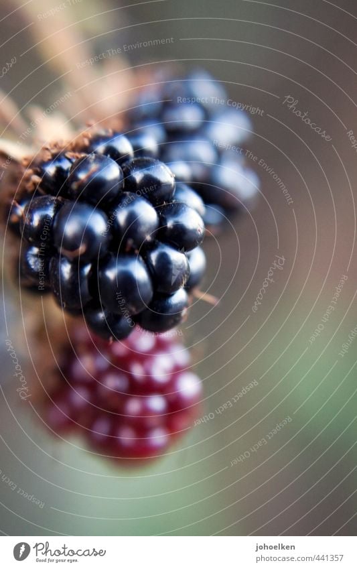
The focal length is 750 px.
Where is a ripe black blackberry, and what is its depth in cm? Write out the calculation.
Location: (109, 235)
Edges: (53, 151), (169, 328)
Size in pixels = sqrt((169 - 53)^2 + (328 - 151)^2) = 212 px
Physical size: about 1.7 cm
Depth = focal length * physical size / size in pixels = 750 * 1.7 / 212 = 6.0 cm
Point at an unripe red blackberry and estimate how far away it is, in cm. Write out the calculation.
Location: (124, 395)
Edges: (48, 399), (201, 391)
Size in pixels = sqrt((201 - 48)^2 + (399 - 391)^2) = 153 px
Physical size: about 1.6 cm
Depth = focal length * physical size / size in pixels = 750 * 1.6 / 153 = 7.8 cm
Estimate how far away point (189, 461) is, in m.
0.087
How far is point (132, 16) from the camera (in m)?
0.084
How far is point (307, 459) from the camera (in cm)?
8.9
